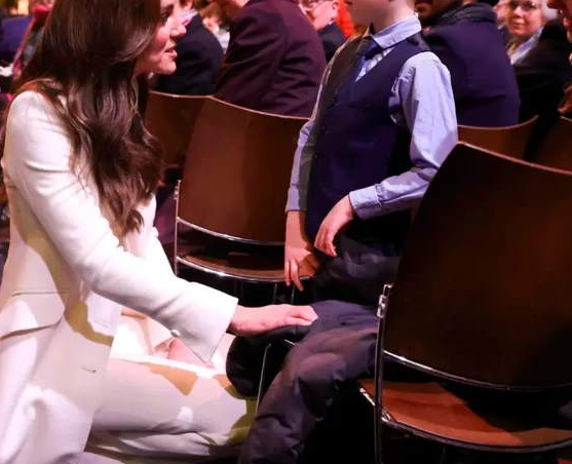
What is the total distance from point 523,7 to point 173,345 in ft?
10.1

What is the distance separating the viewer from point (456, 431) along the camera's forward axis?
1474mm

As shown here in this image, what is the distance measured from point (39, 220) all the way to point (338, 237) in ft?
2.03

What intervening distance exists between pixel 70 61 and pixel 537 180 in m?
0.96

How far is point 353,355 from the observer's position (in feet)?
5.13

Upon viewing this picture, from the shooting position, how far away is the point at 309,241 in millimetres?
2091

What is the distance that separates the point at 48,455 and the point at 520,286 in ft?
3.35

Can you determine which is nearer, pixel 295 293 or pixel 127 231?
pixel 127 231

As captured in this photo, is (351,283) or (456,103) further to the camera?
(456,103)

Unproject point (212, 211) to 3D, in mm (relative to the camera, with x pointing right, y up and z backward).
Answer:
(-219, 60, -2669)

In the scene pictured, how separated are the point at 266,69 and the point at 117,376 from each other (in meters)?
1.42

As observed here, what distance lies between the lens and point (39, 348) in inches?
70.3

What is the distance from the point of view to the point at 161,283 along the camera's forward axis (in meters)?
1.71

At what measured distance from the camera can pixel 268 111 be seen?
3.08 metres

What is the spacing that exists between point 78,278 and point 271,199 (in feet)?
2.94

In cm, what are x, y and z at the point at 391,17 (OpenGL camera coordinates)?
(23, 47, -196)

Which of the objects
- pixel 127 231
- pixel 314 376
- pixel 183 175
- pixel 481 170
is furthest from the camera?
pixel 183 175

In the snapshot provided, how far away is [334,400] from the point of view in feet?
5.31

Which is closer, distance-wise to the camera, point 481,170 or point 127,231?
point 481,170

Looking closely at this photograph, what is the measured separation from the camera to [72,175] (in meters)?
1.72

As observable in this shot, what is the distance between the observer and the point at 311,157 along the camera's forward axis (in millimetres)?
2122

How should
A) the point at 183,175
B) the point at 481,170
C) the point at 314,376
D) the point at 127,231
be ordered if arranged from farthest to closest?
the point at 183,175
the point at 127,231
the point at 314,376
the point at 481,170

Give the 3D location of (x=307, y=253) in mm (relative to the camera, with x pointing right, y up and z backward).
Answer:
(49, -48, -2060)
